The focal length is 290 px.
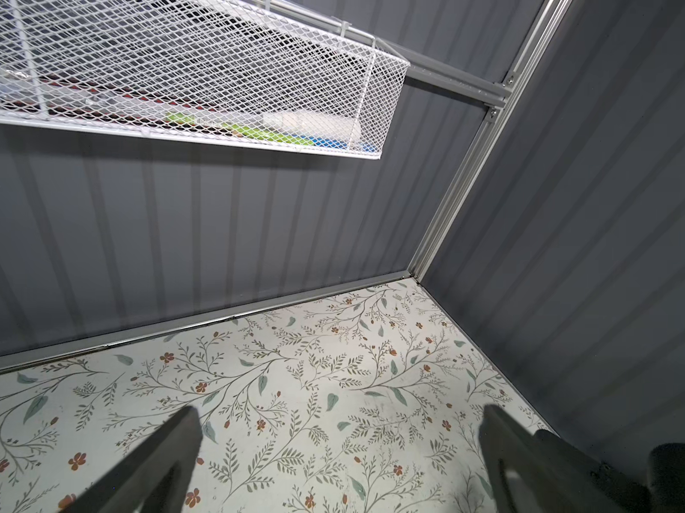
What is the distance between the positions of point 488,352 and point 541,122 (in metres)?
0.49

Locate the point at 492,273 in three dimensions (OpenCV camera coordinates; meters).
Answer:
(0.356, 0.037, 0.692)

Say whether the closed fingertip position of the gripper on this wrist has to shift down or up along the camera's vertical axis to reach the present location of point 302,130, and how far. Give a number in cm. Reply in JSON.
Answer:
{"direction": "up", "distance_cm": 18.5}

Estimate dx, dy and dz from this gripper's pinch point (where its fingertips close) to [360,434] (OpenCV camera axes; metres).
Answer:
(0.029, 0.213, 0.359)

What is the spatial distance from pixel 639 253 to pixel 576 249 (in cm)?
8.4

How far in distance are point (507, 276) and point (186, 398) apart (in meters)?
0.67

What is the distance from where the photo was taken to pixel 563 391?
23.43 inches

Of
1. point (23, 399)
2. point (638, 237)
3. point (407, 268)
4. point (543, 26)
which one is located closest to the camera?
point (23, 399)

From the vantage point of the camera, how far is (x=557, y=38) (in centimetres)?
54.1

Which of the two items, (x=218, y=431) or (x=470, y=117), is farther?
(x=470, y=117)

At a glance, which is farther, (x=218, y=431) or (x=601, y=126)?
(x=601, y=126)

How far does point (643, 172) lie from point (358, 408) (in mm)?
585

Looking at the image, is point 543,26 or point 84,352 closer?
point 84,352

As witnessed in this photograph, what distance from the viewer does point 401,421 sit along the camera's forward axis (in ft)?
1.61

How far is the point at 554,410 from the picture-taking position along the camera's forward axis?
61.4 cm

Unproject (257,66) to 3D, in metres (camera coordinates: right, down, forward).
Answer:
(-0.083, -0.174, 0.279)

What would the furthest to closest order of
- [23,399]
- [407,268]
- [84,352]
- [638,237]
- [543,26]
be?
[407,268]
[543,26]
[638,237]
[84,352]
[23,399]

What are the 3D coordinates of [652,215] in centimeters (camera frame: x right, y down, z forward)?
(49.4, -6.2, 46.6)

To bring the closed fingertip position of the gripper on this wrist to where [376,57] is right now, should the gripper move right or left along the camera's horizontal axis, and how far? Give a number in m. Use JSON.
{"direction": "right", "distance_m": 0.036}

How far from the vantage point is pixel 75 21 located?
8.23 inches

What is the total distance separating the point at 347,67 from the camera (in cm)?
29.5

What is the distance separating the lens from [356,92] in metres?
0.32

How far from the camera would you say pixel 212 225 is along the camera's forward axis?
460 millimetres

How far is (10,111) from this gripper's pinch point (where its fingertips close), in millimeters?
276

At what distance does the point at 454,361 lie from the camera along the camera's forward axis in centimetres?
62.7

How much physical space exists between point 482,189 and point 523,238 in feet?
0.47

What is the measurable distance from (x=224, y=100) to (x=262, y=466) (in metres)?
0.42
